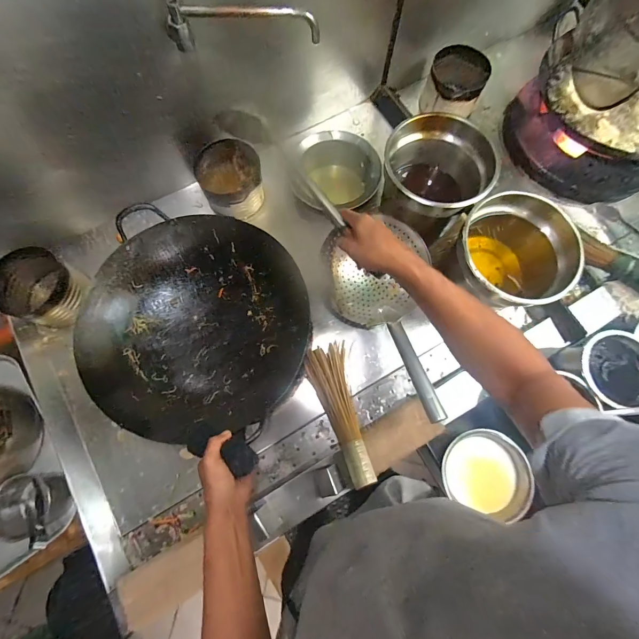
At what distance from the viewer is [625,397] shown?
25.65 inches

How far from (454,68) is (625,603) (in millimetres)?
1112

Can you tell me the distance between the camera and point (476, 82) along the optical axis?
2.900ft

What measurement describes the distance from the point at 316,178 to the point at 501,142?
550 millimetres

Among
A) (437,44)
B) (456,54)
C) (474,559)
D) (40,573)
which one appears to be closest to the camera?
(474,559)

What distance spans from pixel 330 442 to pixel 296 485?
4.45 inches

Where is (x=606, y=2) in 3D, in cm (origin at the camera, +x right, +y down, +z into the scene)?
(58.5, -64.4, 66.5)

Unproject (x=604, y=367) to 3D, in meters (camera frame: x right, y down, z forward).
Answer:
(0.583, 0.098, 0.668)

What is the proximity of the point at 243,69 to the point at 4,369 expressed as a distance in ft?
3.113

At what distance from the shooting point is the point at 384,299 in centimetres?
77.6

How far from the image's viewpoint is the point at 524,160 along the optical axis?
34.62 inches

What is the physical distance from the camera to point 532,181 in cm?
89.2

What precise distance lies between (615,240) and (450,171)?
0.516 meters

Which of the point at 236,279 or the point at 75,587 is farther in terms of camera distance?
the point at 75,587

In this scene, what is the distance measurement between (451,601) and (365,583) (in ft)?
0.332

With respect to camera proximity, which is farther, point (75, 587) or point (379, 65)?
point (75, 587)

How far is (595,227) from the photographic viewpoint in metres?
0.876

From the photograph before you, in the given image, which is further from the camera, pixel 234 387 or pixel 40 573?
pixel 40 573

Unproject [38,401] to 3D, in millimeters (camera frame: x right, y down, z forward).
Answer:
(-623, 182, 724)

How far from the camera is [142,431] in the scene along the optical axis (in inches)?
22.55

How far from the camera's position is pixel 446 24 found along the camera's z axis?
95.1 cm

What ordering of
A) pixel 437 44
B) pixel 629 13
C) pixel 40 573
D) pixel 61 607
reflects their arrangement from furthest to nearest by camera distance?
1. pixel 40 573
2. pixel 61 607
3. pixel 437 44
4. pixel 629 13

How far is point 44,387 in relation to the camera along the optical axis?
0.730 m
